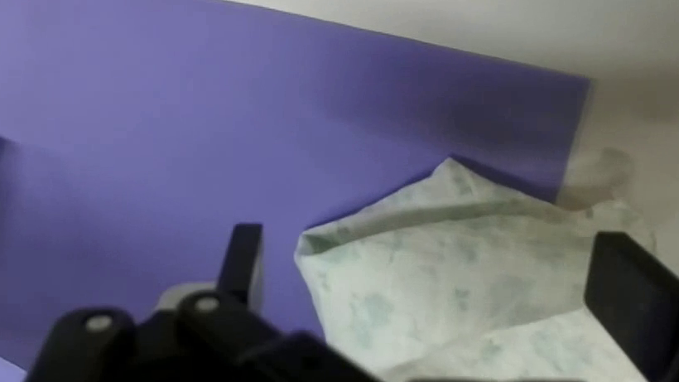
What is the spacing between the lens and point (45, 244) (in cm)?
27.9

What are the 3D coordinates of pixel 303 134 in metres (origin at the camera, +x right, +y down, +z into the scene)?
(-0.016, -0.024, 0.260)

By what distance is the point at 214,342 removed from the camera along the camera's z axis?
0.104m

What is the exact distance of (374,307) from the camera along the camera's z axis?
0.231 m

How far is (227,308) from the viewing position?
0.374 feet

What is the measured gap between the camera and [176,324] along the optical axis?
11.1 cm

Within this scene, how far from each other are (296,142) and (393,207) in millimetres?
50

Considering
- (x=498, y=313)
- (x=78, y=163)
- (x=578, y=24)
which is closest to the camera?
(x=498, y=313)

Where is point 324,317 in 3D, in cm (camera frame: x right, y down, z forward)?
(-0.7, 5.3, 25.3)

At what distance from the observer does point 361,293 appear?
0.233 m

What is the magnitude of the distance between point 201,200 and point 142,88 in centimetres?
5.5

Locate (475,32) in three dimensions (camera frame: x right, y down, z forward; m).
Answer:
(0.055, -0.064, 0.247)

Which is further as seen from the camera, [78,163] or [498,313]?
[78,163]

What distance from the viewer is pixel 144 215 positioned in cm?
27.3

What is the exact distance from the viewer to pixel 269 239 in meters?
0.273

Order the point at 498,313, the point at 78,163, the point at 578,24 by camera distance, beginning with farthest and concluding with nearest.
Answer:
the point at 78,163 → the point at 578,24 → the point at 498,313

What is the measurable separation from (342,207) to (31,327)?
0.163 metres

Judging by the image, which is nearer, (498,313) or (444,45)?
(498,313)

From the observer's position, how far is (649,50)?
0.247 meters

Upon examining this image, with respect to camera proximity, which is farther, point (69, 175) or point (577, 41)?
point (69, 175)

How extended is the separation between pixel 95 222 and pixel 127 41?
0.084 meters

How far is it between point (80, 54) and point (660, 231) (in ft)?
0.851

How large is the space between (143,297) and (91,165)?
0.218ft
